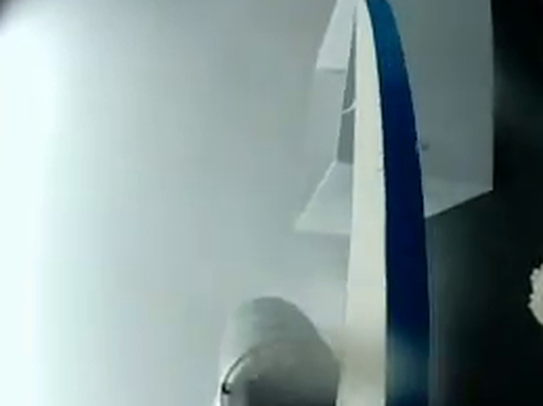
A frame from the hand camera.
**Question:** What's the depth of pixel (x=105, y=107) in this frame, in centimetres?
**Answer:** I'd estimate 165.0 cm.

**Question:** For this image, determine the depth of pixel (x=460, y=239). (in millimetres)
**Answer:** It's roughly 404 mm from the lens.

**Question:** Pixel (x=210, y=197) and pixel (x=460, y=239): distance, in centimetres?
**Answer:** I'd say 125.0 cm.

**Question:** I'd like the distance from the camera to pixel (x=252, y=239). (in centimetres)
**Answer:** Its depth is about 156.6 cm.

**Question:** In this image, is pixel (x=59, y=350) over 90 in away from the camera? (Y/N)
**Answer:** N

